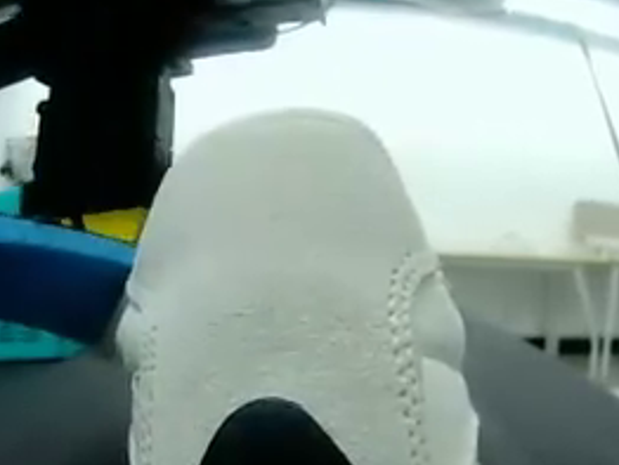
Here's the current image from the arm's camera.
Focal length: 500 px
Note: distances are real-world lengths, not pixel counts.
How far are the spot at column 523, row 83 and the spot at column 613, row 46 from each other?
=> 0.94 meters.
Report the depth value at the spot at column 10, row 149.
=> 3.18 meters.
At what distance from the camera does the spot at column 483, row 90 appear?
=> 3.13 meters.
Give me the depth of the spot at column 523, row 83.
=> 3.14 meters.
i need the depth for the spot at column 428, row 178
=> 3.10 meters.
